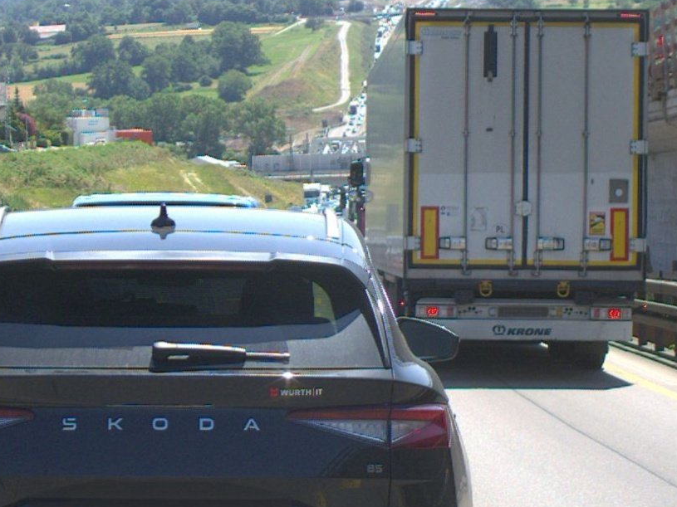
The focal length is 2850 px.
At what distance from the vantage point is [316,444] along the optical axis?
7.41 m

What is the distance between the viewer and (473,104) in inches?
1192

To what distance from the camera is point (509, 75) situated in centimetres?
3030

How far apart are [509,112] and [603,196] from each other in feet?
4.35

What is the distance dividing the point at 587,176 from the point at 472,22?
2.03 metres

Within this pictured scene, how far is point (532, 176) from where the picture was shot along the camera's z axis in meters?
30.3

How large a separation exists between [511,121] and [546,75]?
0.61m

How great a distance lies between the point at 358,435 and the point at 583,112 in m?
23.0

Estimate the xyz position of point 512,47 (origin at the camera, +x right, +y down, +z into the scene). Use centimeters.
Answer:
(183, -216, 3032)

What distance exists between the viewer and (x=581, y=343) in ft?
110

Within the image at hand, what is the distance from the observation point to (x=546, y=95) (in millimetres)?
30304

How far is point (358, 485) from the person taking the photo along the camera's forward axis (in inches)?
295

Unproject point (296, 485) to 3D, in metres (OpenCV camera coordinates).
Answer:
(-0.11, 0.60, 7.46)

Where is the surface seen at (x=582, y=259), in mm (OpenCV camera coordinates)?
(2578, 62, 30268)

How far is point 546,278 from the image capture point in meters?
30.3

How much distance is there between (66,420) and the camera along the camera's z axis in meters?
7.34
